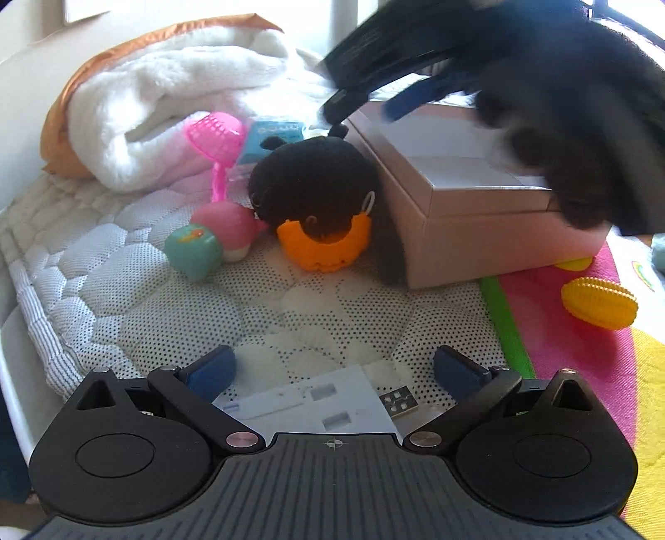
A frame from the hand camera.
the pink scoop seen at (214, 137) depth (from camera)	0.261 m
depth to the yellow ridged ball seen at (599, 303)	0.138 m
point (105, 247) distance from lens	0.212 m
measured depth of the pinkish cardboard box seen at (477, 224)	0.156 m
